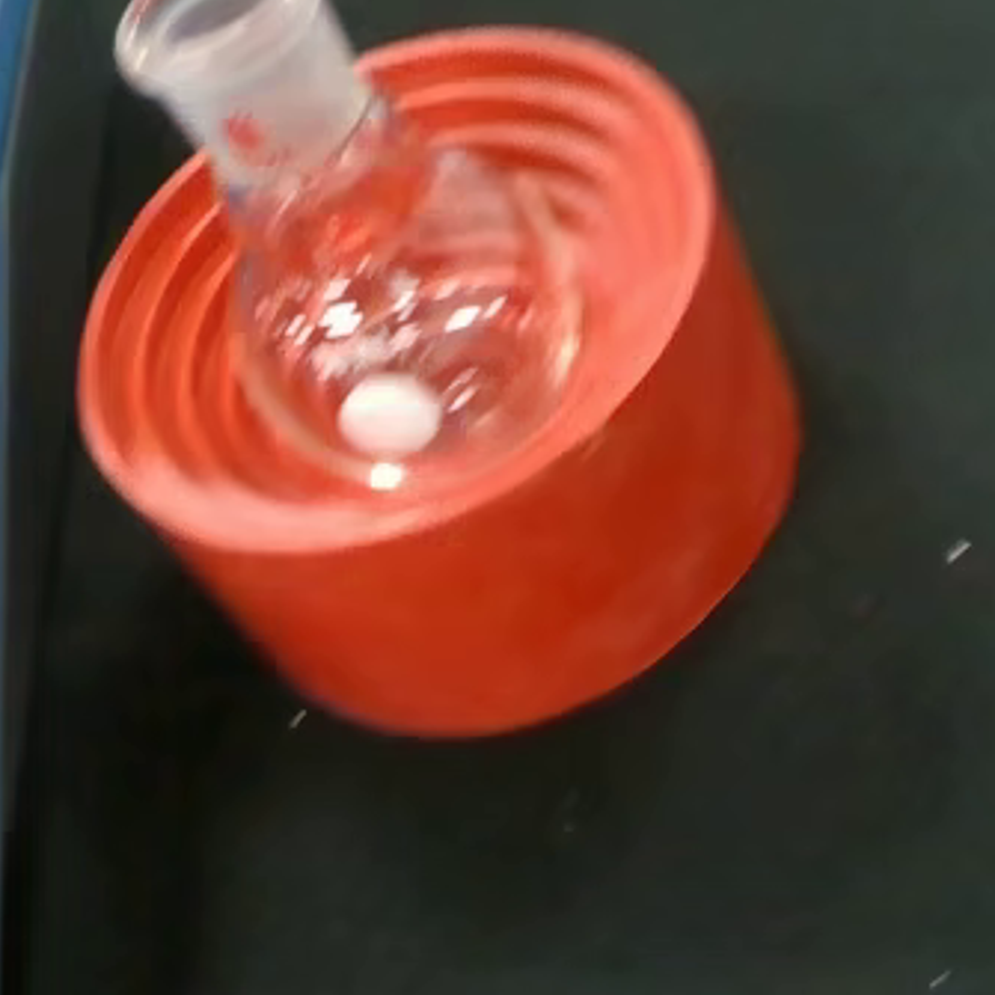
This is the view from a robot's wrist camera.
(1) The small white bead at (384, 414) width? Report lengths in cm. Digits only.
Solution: 1.3
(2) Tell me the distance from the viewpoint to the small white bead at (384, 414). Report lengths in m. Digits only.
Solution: 0.237
